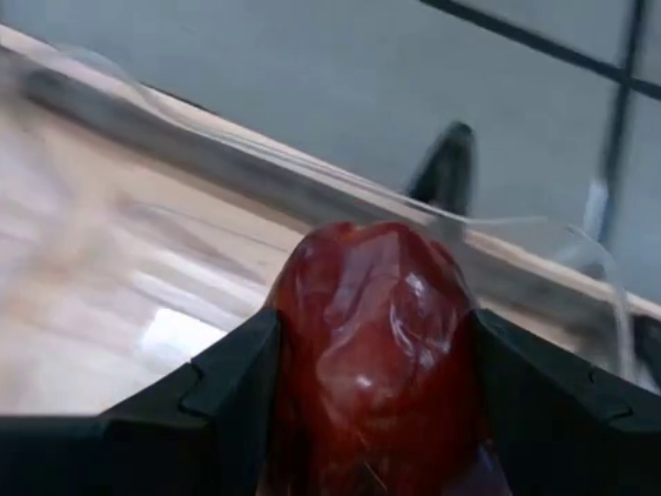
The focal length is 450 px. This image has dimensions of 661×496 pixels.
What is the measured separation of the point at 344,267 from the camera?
3.92 inches

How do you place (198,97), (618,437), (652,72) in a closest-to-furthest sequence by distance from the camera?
(618,437) < (198,97) < (652,72)

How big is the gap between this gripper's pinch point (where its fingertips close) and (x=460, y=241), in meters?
0.16

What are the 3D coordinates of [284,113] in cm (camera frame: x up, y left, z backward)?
(40.5, 13.9, -135.7)

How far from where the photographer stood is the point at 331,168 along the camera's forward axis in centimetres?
27.7

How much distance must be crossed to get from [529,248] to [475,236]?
0.04 meters

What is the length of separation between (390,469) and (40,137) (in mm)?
295

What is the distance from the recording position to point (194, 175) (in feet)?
0.93

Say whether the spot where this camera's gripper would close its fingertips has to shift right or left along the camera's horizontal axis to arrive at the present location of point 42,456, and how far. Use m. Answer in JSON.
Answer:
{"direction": "left", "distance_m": 0.034}

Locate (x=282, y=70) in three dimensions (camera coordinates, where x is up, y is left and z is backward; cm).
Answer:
(55.9, 15.0, -141.9)

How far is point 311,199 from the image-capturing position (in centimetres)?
27.5

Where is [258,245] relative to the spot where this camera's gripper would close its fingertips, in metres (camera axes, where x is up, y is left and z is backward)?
(0.020, 0.055, -0.162)

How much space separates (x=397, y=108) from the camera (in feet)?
4.66

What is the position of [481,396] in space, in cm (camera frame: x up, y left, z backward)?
(-3.1, -3.2, -9.4)

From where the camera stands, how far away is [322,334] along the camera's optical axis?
0.09m

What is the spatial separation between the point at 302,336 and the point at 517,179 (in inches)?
55.81

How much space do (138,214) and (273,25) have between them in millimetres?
1418

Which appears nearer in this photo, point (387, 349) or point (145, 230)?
point (387, 349)

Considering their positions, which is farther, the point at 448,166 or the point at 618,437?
the point at 448,166

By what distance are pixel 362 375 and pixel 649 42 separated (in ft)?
7.13

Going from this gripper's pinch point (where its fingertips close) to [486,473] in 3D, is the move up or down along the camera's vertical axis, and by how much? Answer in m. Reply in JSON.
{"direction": "down", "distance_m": 0.027}

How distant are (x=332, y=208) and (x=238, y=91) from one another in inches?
47.92

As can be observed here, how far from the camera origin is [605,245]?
1317mm

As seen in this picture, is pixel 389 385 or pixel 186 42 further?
pixel 186 42

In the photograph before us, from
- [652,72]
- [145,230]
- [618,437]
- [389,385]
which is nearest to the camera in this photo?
[618,437]

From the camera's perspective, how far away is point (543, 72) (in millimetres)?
1562

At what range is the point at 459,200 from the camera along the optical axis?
0.25m
